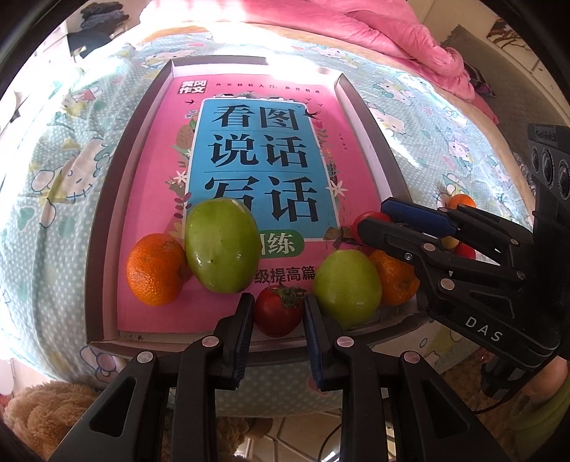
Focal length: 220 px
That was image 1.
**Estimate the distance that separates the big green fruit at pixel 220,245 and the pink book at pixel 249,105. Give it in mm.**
166

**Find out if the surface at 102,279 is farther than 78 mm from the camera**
yes

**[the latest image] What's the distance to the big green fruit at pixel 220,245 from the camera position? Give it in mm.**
102

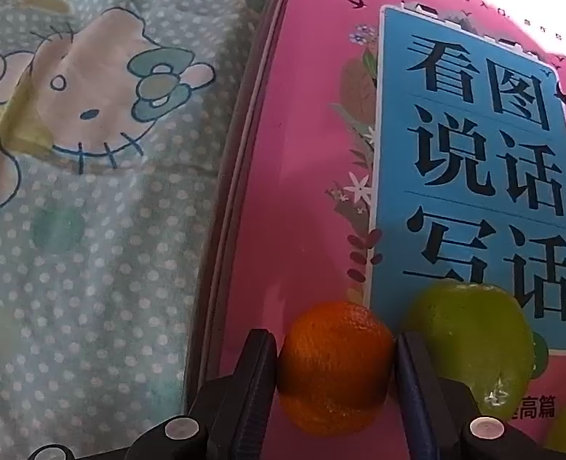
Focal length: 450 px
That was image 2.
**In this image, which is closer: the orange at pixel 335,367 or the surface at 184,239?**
orange at pixel 335,367

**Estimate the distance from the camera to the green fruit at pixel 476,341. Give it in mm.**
114

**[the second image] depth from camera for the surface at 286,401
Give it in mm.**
115

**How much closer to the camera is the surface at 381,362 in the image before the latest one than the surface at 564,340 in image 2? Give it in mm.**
87

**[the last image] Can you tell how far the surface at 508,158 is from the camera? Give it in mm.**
181

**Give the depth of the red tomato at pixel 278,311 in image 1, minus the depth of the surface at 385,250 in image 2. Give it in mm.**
-52

